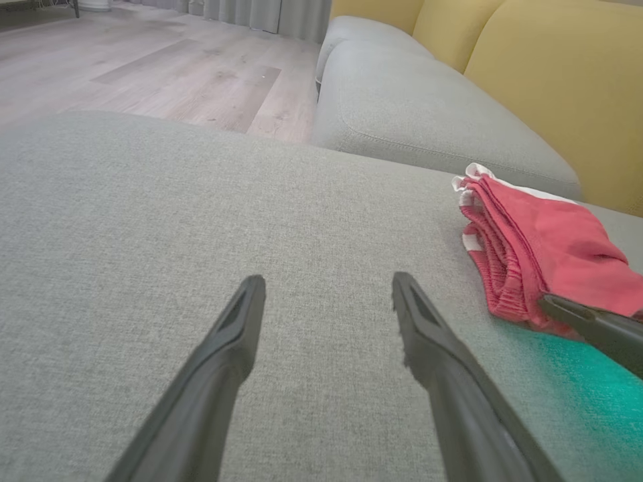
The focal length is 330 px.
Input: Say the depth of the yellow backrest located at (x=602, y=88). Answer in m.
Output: 0.732m
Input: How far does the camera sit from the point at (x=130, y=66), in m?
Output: 1.697m
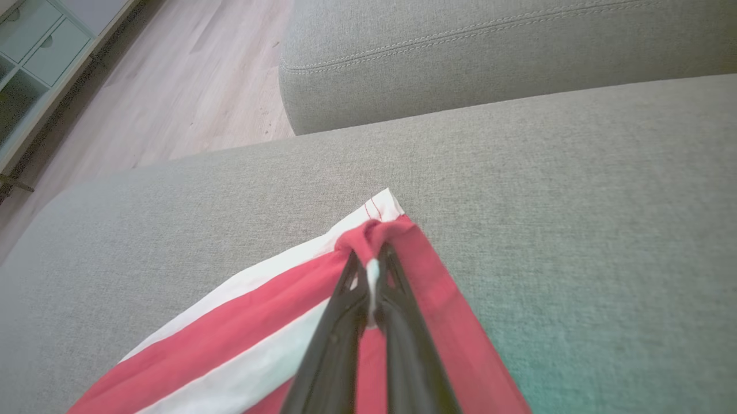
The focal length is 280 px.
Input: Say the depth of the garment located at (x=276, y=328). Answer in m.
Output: 0.131m
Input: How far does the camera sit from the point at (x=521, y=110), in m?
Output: 0.169m
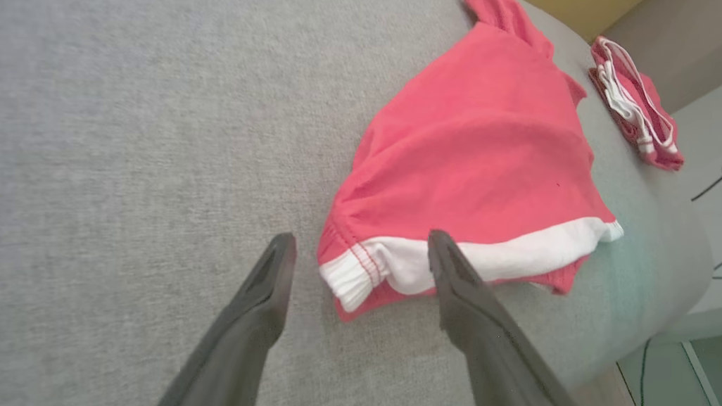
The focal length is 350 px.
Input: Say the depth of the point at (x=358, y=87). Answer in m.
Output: 0.209m
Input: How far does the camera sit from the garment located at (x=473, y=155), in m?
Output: 0.189m
